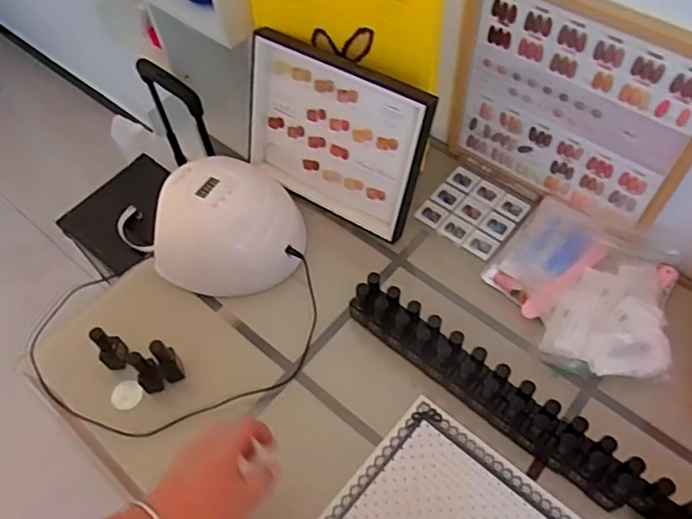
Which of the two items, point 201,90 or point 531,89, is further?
point 201,90

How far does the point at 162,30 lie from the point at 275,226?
455 millimetres

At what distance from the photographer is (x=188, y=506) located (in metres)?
0.470

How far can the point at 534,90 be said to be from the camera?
29.16 inches

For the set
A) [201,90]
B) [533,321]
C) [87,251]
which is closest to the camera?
[533,321]

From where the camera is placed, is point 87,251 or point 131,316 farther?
point 87,251

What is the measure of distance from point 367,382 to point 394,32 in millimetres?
465

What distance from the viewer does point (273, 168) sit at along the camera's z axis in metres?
0.877

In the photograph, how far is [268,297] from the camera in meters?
0.832

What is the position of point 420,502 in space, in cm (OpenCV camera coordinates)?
(8.4, 27.4, 63.9)

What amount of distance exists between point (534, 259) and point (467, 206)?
0.420 ft

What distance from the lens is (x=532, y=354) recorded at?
719 millimetres

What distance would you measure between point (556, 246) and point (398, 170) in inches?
9.88

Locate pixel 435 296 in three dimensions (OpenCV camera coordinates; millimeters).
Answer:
(126, 52, 794)

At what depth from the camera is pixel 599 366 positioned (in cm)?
68.8

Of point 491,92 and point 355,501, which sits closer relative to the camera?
point 355,501

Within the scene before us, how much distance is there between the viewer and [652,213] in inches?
29.49

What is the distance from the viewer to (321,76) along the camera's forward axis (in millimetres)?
759

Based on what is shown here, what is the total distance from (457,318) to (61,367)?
1.775ft

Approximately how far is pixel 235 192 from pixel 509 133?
0.403 metres

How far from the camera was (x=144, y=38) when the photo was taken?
1044 millimetres

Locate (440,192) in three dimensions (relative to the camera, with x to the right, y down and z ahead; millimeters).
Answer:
(144, -103, 868)

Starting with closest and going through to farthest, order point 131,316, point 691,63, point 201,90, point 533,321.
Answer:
point 691,63, point 533,321, point 131,316, point 201,90
